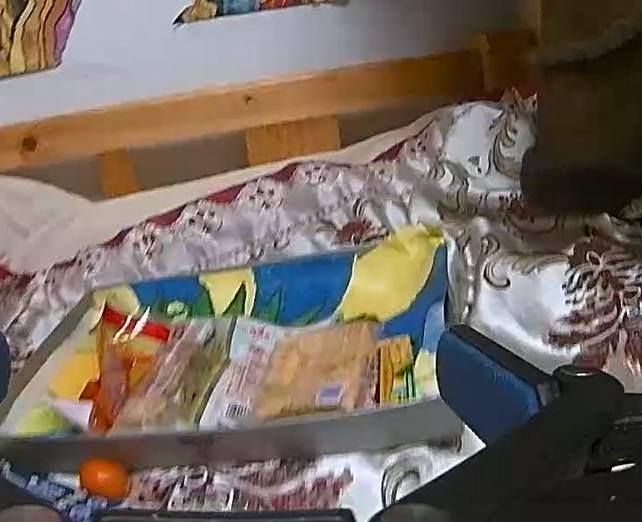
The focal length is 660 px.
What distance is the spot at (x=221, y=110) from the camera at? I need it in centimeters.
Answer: 80.1 centimeters
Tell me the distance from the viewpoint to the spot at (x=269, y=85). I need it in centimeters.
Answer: 80.0 centimeters
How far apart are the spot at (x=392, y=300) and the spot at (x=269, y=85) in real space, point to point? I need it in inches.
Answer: 14.1 inches
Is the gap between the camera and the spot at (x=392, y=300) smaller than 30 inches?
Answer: yep
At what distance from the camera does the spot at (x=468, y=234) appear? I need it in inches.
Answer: 23.7 inches
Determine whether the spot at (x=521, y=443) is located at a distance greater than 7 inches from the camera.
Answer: nope
